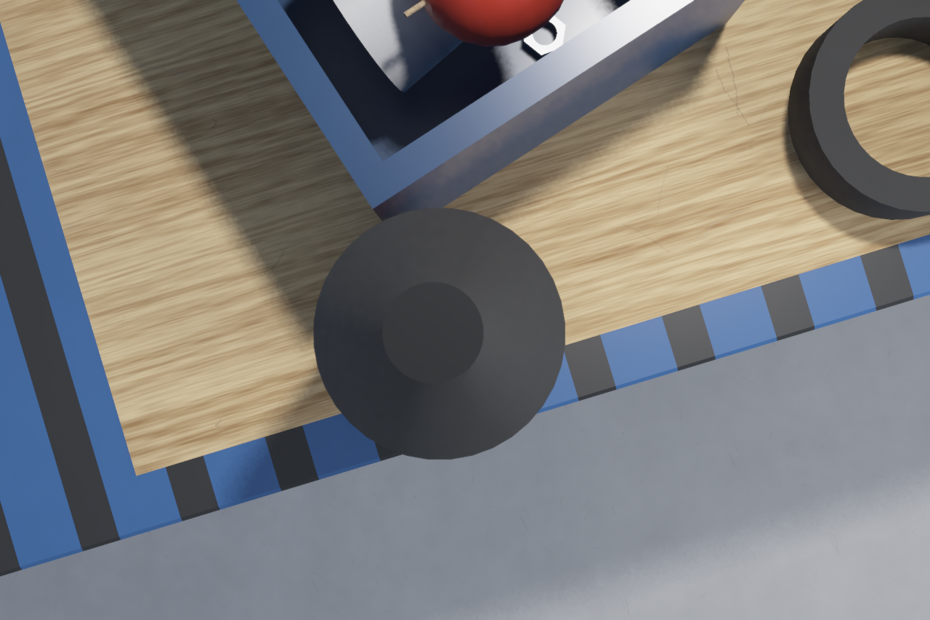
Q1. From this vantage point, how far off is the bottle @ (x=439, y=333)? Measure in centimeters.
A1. 43.8 cm.

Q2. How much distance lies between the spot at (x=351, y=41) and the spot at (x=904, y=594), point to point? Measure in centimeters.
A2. 108.2 cm.

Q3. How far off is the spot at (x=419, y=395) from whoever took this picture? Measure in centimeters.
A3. 47.2 cm.

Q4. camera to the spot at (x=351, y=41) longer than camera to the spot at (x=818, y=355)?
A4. No.

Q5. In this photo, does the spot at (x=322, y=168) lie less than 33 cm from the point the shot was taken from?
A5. No.

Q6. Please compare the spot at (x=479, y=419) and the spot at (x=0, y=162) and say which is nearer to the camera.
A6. The spot at (x=479, y=419).

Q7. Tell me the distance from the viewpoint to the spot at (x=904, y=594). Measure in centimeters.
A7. 158.6 cm.

